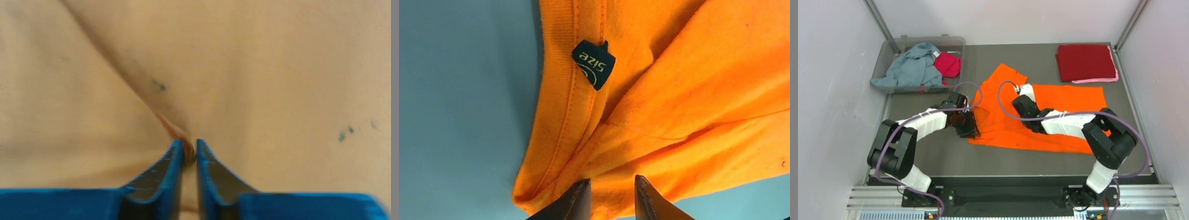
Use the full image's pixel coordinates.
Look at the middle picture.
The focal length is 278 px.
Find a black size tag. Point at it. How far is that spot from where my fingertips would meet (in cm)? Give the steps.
Where the fingertips would meet: pixel (610, 182), depth ~ 14.9 cm
Black size tag: pixel (592, 63), depth ~ 10.1 cm
Ahead = object depth - fingertip depth = 10.1 - 14.9 = -4.8 cm
Right of the fingertips ~ -0.7 cm
Down from the fingertips ~ -4.9 cm
Distance = sqrt(ahead**2 + right**2 + down**2) = sqrt((-4.8)**2 + (-0.7)**2 + (-4.9)**2) = 6.9 cm
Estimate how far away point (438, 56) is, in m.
0.09
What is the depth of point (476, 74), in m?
0.10
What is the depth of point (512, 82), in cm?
10.7
